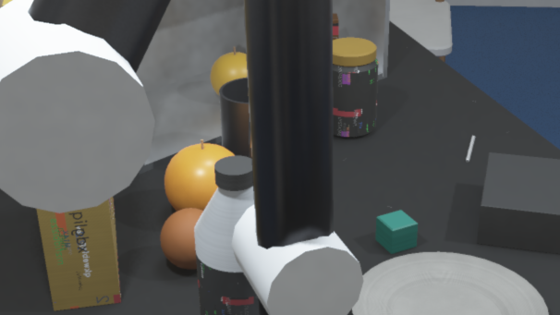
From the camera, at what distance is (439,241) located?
0.88 meters

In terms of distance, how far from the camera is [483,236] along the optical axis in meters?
0.87

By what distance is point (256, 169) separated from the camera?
1.788 feet

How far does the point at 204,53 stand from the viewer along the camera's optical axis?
48.59 inches

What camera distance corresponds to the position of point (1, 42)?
0.34 metres

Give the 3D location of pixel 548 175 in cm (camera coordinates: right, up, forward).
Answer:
(26.2, -1.8, 89.8)

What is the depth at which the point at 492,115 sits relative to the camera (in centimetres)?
112.3

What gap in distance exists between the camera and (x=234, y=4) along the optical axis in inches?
48.80

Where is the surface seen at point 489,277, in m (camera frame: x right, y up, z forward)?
(0.184, -0.106, 0.804)

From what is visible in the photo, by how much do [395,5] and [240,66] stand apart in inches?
68.09

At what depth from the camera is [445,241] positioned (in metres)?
0.88

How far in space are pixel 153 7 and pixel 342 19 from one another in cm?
91.6

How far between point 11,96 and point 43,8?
0.157 feet

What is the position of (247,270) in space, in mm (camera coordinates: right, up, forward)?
(-21, -73, 582)

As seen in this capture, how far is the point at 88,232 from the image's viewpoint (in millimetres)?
756

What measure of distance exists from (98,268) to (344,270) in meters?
0.29
